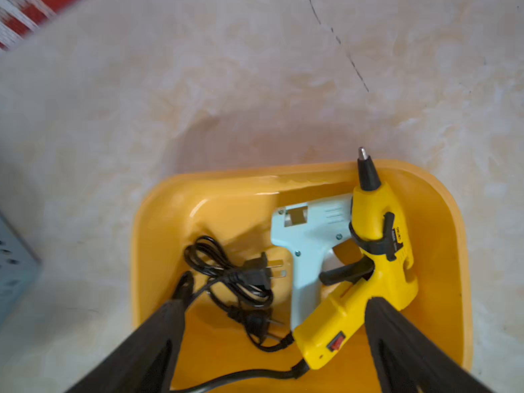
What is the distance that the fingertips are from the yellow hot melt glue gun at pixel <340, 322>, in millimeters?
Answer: 96 millimetres
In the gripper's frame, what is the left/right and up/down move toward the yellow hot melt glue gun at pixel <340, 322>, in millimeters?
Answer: right: 51 millimetres and down: 68 millimetres
